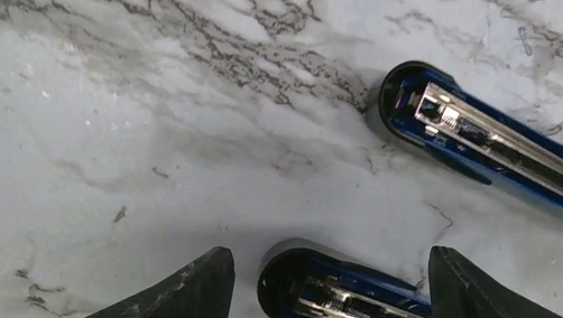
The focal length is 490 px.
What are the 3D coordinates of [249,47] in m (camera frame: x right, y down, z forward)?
(-0.010, -0.039, 0.178)

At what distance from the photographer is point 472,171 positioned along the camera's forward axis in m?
0.184

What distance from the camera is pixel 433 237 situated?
0.195 m

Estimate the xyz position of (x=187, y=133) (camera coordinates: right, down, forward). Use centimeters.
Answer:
(-3.2, -0.8, 17.7)

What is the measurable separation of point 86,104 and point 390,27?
0.363 feet

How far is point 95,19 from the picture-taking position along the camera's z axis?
0.170m

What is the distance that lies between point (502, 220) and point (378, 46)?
0.093 meters

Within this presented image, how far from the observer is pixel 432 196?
0.194m

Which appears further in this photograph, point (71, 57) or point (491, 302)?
point (71, 57)

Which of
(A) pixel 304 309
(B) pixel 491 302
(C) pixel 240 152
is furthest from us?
(C) pixel 240 152

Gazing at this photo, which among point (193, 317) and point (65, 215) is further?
point (65, 215)

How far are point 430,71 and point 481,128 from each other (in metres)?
0.029

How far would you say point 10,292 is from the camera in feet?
0.566

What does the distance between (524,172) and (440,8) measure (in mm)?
72

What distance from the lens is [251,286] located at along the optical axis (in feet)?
0.606

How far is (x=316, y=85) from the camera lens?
7.19 inches

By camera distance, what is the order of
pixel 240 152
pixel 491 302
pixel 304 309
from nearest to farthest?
pixel 491 302 < pixel 304 309 < pixel 240 152

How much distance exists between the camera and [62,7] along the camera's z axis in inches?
6.64

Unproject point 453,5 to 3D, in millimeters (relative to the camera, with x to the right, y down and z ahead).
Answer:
(68, -61, 189)

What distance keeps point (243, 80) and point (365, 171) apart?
0.057 metres

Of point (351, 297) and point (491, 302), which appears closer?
point (491, 302)

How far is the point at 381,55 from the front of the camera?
0.186 metres

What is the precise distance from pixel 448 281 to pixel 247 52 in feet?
0.351
